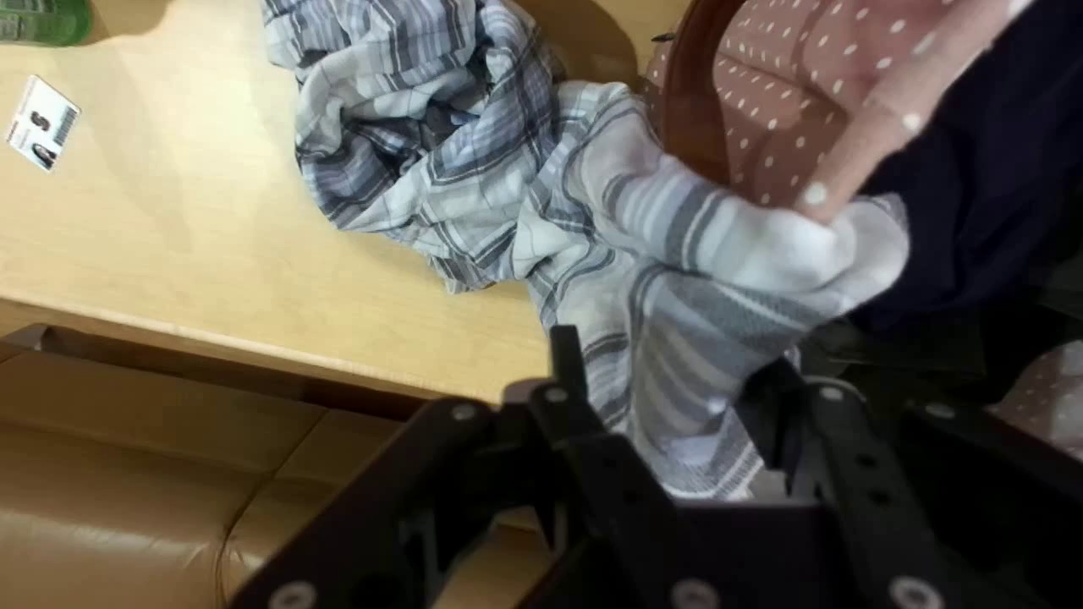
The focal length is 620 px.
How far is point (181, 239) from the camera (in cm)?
66.1
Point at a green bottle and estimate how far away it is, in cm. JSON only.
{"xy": [65, 28], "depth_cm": 56.0}
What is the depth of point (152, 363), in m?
1.191
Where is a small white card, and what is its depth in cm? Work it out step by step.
Position in the image: (46, 115)
Opposite edges: (16, 112), (68, 135)
Span in the image = sqrt((68 - 16)^2 + (135 - 112)^2) = 57 px
Real span: about 5.6 cm
Distance from the camera = focal length * real span / span in the image = 620 * 5.6 / 57 = 60.9 cm
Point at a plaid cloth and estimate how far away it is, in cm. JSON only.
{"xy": [491, 161], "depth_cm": 45.9}
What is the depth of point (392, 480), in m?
0.099
